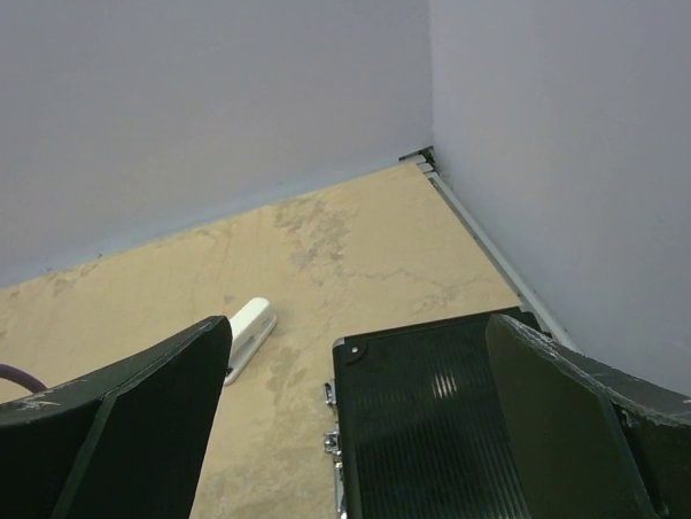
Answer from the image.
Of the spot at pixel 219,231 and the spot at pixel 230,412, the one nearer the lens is the spot at pixel 230,412.
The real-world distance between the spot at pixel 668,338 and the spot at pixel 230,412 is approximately 0.431m.
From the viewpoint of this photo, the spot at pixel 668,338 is 0.379m away.
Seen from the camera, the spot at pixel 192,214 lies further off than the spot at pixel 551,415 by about 0.649m.
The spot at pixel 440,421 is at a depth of 0.373m.
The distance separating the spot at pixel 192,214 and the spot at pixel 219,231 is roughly 0.069m.
